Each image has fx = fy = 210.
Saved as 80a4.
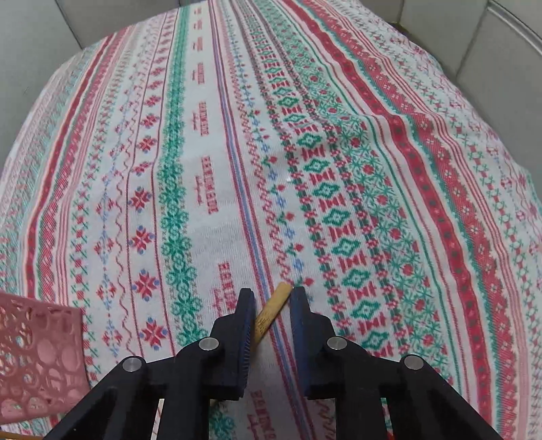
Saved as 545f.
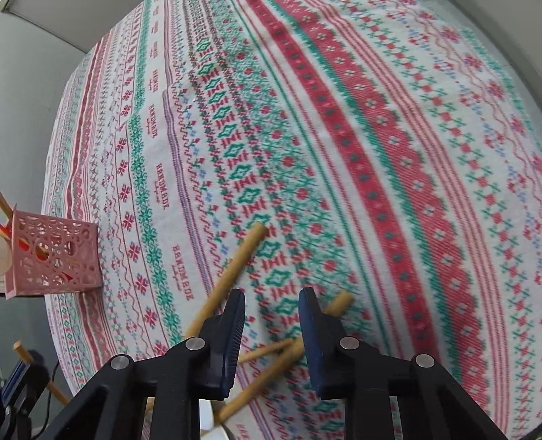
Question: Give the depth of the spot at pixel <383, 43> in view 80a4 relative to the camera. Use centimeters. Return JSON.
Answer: {"estimate_cm": 18.6}

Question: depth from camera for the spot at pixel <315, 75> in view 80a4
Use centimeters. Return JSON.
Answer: {"estimate_cm": 16.2}

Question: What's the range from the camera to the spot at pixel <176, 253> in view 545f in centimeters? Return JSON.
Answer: {"estimate_cm": 15.0}

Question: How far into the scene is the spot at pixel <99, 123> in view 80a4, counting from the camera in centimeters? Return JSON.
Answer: {"estimate_cm": 17.0}

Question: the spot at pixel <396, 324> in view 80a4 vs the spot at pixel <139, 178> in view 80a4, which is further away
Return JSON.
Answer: {"estimate": "spot at pixel <139, 178> in view 80a4"}

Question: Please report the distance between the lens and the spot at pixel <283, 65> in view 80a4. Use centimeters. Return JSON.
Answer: {"estimate_cm": 17.0}

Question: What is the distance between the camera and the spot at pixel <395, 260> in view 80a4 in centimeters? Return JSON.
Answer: {"estimate_cm": 10.8}

